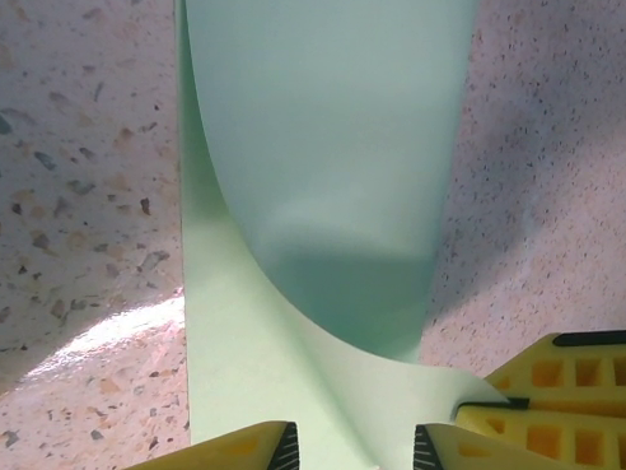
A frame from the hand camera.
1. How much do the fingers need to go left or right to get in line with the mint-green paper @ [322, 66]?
Just about 9 millimeters left.
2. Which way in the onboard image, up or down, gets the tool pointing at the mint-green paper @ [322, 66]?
Needs to go up.
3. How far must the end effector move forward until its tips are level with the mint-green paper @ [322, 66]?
Something like 64 millimeters.
